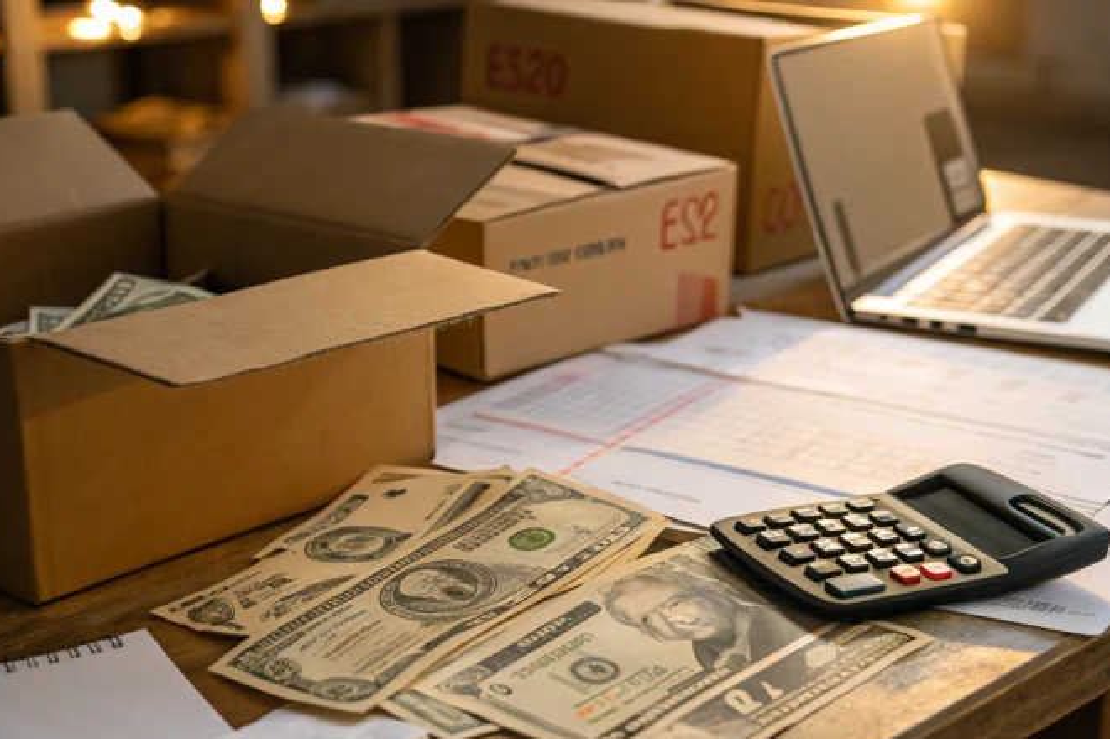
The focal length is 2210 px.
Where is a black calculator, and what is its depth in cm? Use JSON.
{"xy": [914, 545], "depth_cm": 82.0}
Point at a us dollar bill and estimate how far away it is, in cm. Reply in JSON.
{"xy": [437, 595], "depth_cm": 80.9}
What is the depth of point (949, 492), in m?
0.868
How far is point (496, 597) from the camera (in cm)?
80.6
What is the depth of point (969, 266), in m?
1.210
